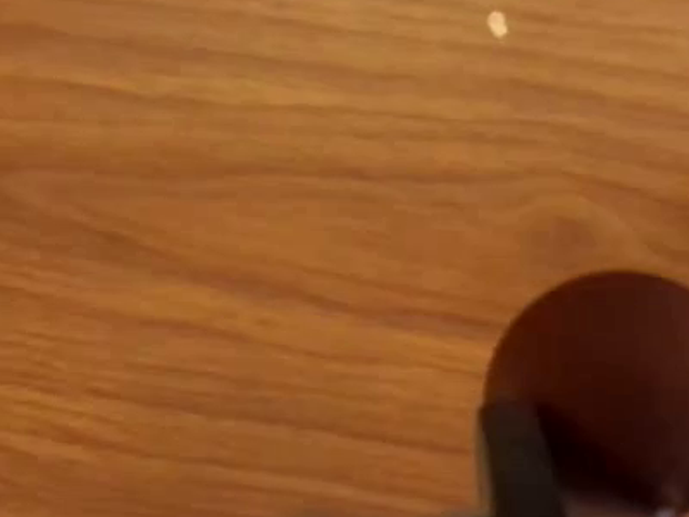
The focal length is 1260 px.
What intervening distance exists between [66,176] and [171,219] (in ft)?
0.084

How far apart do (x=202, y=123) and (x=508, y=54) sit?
7.1 cm

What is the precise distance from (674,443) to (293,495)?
0.152 m

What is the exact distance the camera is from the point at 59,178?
29.8 cm

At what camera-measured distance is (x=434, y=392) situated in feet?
0.964

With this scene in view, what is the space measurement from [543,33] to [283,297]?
84mm

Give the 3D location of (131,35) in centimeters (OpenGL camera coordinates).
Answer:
(-4.7, 4.9, -29.1)

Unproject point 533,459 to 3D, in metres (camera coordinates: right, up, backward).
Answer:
(0.022, -0.023, -0.145)

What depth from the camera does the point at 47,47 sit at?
0.964 ft

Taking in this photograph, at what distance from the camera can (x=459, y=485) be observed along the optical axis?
0.972 feet

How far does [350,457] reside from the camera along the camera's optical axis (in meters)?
0.298

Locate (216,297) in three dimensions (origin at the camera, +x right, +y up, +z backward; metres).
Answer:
(-0.029, -0.009, -0.297)

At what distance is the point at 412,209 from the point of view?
289 millimetres

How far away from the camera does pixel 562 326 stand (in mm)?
175

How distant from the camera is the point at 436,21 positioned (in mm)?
283

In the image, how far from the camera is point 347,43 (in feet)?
0.938

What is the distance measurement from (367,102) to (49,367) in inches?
3.86
